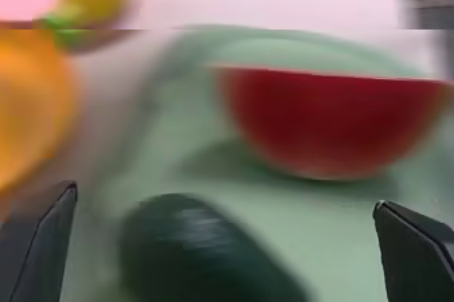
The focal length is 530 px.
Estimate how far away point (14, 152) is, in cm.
30.5
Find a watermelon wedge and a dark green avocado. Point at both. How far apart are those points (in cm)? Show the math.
Watermelon wedge: pixel (319, 125), depth ≈ 29.1 cm
Dark green avocado: pixel (192, 267), depth ≈ 20.3 cm
Offset across the image ≈ 9.5 cm
Depth offset = 29.1 − 20.3 = 8.8 cm
Distance = √(offset across the image² + depth offset²) = √(9.5² + 8.8²) = 12.9 cm
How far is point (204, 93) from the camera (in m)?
0.37
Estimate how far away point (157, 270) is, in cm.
20.3
